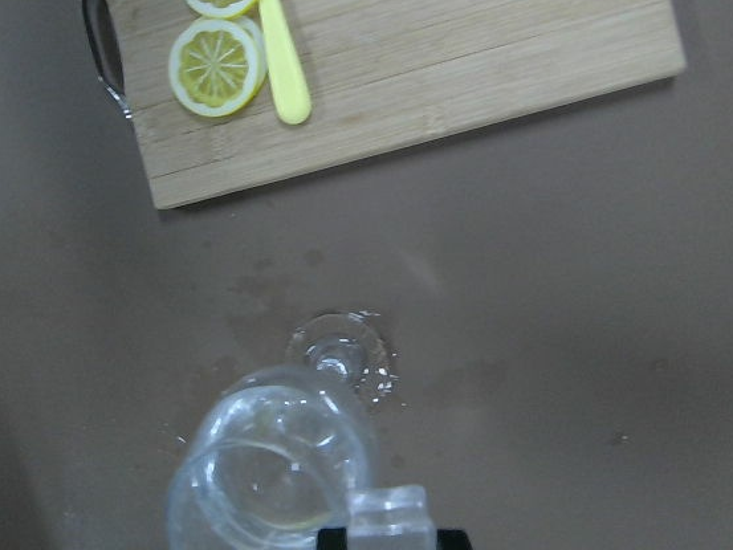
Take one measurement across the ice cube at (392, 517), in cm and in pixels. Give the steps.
True size ≈ 2.0 cm
Endpoints: (350, 517), (430, 517)
Apparent size = 430 - 350 = 80 px
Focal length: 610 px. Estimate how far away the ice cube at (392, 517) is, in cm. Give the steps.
Distance = focal length × true size / apparent size = 610 × 2.0 / 80 = 15.2 cm
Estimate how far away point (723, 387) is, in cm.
36.5
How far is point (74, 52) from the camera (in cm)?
41.7
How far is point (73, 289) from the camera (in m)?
0.43
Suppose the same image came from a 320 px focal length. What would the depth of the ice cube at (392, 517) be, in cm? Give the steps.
Distance = focal length × true size / apparent size = 320 × 2.0 / 80 = 8.0 cm
